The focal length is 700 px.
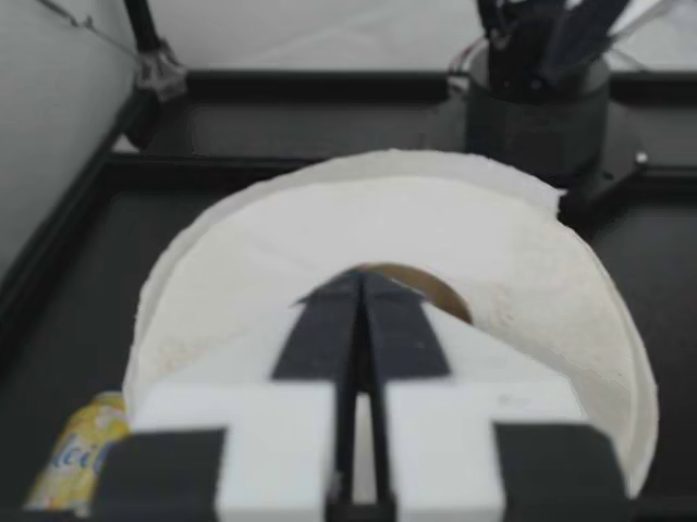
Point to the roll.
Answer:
[523,283]

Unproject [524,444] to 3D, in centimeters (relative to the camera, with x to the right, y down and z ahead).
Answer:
(1.4, 1.7, 6.2)

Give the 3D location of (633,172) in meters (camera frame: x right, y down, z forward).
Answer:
(0.204, -0.066, 0.540)

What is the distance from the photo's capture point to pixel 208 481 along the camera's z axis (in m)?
0.058

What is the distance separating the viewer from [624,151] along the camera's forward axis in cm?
55.1

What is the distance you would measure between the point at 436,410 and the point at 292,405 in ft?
0.045

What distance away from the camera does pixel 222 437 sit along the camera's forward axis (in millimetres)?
63

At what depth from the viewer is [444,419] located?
6.5 cm

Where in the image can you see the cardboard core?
(436, 291)

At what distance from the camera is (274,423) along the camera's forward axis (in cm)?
6.5

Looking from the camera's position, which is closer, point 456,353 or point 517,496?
point 517,496

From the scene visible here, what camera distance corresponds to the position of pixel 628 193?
550 mm

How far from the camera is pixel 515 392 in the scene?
2.71 inches

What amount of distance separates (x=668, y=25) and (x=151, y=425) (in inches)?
29.10

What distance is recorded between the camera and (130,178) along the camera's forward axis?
2.102 ft
